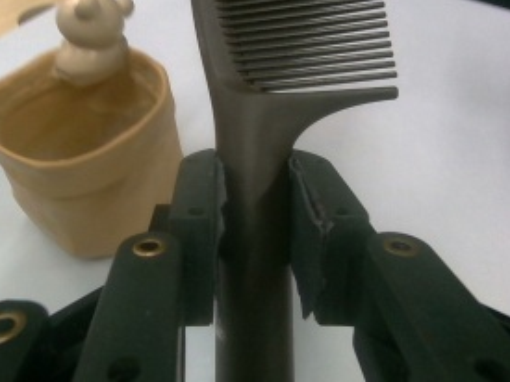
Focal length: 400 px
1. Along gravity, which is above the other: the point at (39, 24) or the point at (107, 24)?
The point at (107, 24) is higher.
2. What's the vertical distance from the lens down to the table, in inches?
It's 7.4in up.
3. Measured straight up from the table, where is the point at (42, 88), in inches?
Its height is 2.6in.
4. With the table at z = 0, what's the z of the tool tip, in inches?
The tips are 3.8in up.
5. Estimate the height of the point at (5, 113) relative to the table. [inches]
It's 2.6in up.
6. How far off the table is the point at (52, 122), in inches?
It's 1.8in up.
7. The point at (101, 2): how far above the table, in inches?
It's 4.0in up.
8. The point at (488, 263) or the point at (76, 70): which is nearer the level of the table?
The point at (488, 263) is lower.
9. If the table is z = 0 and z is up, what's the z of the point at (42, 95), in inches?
It's 2.5in up.
